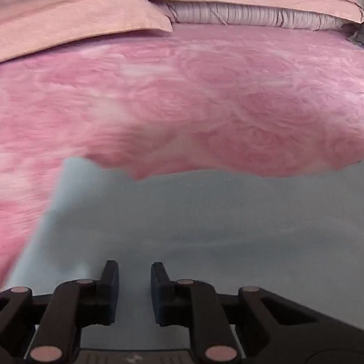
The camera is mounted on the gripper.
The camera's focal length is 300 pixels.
[request] Work out which of the pink patterned bedspread located at [19, 164] and the pale blue garment located at [259, 221] is closer to the camera.
[reply] The pale blue garment
[request] Work out which of the spot at pixel [349, 126] and the spot at pixel [161, 154] is closer to the camera.
[reply] The spot at pixel [161, 154]
[request] Work out which of the spot at pixel [136, 329] and the spot at pixel [11, 151] is closer to the camera.
[reply] The spot at pixel [136, 329]
[request] Work out which of the spot at pixel [108, 35] and the spot at pixel [270, 31] is closer to the camera.
[reply] The spot at pixel [108, 35]
[request] How far is it from the pink patterned bedspread located at [19, 164] over to the pale blue garment located at [259, 221]?
[reply] About 22.0 cm
[request] Checking: how far is the spot at pixel [349, 126] from the spot at pixel [108, 35]?
[reply] About 45.0 cm
